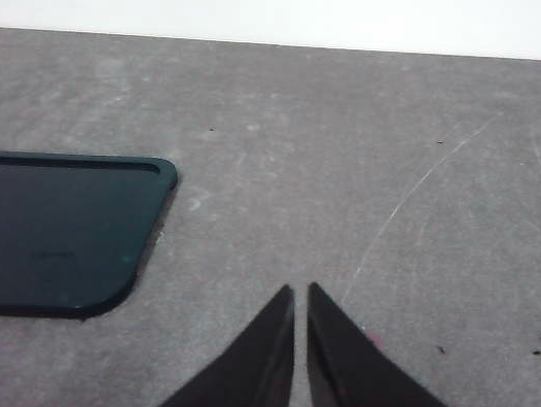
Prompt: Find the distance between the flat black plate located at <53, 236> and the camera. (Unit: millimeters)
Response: 314 millimeters

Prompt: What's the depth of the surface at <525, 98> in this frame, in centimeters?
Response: 55.0 centimeters

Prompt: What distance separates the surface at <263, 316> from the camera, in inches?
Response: 4.1 inches

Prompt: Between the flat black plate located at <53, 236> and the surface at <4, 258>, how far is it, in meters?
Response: 0.030 meters

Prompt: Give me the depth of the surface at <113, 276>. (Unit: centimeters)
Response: 28.2 centimeters

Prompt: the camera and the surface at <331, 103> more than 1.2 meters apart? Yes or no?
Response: no

